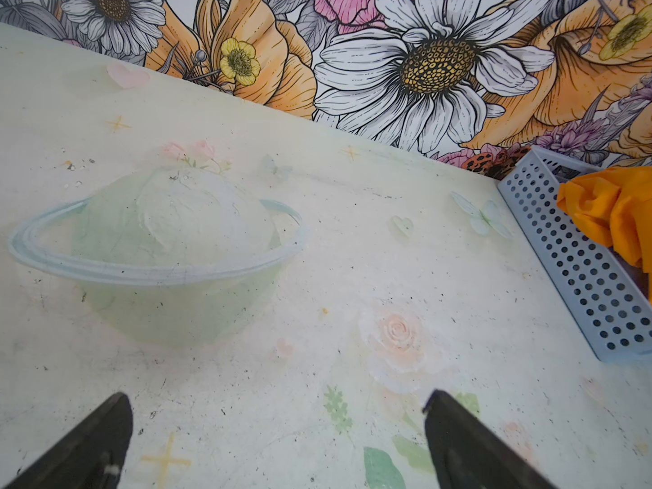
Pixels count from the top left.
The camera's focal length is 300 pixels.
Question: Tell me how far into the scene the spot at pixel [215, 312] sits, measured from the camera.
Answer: Close to 26.2 centimeters.

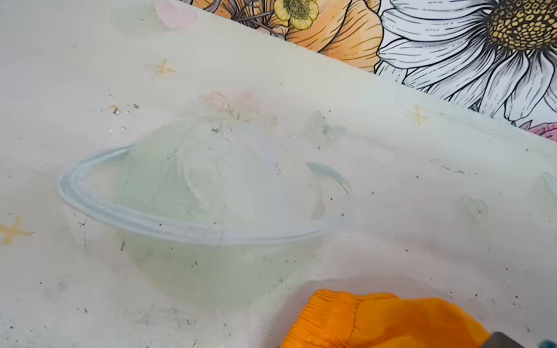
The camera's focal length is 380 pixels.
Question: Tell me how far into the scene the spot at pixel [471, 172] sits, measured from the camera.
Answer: Close to 48.3 centimeters.

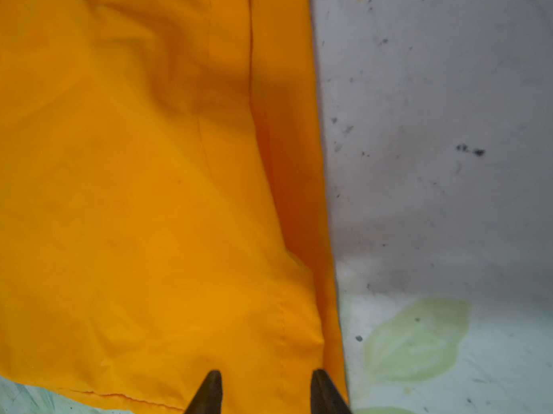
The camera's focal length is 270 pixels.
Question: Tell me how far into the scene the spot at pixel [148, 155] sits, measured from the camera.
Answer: Close to 13.3 centimeters.

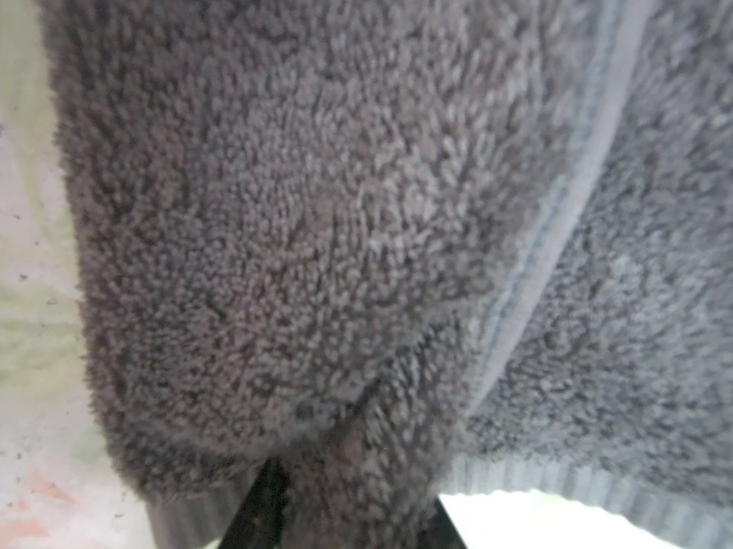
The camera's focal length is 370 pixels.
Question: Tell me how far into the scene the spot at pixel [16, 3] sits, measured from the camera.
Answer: Close to 7.3 centimeters.

